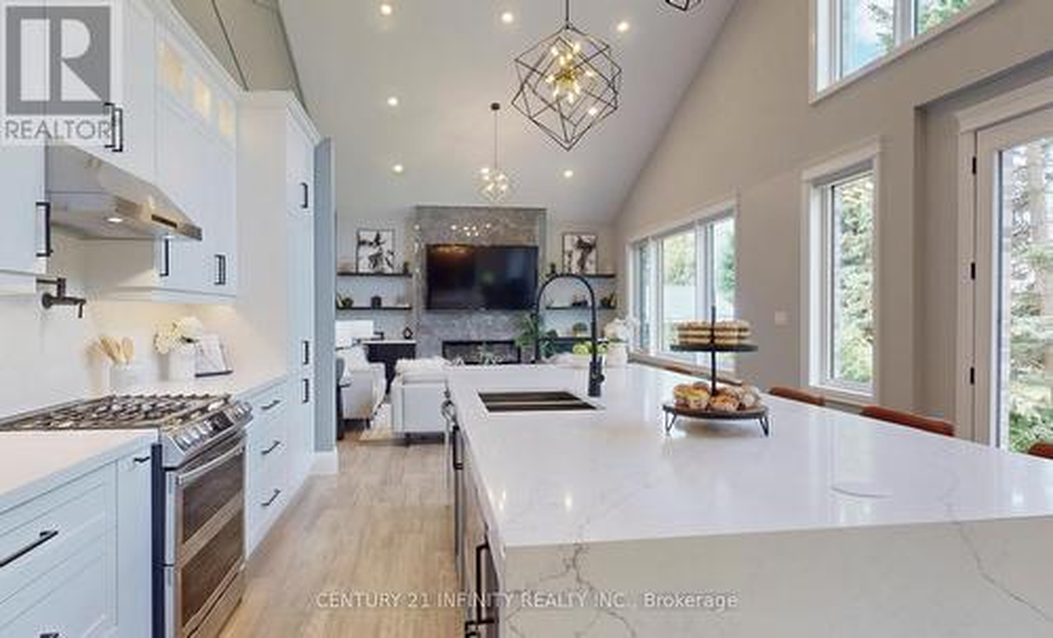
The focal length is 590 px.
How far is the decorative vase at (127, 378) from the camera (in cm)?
286.5
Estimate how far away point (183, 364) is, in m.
3.295
